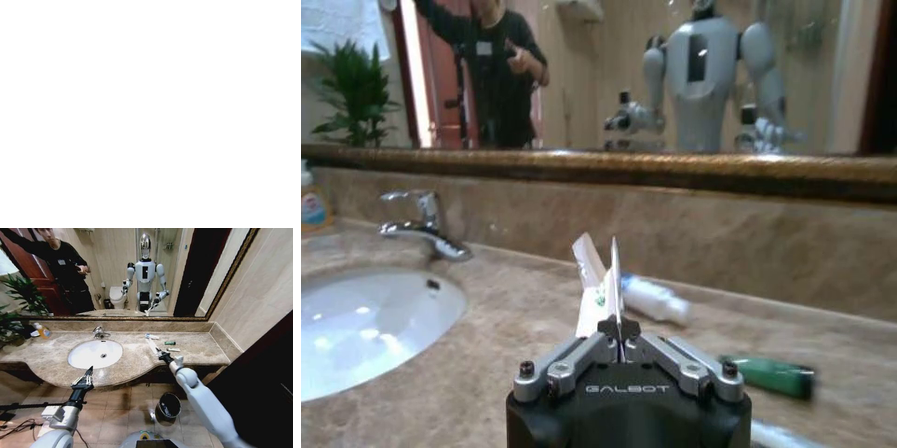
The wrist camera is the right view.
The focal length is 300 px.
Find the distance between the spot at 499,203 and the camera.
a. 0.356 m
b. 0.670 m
b

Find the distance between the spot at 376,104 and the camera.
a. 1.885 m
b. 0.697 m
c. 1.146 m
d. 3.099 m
c

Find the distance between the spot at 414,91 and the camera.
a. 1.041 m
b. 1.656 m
b

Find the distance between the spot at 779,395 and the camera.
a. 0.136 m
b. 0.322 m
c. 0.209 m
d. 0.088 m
b

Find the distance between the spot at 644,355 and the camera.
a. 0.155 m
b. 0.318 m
a

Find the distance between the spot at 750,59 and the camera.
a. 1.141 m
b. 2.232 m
a

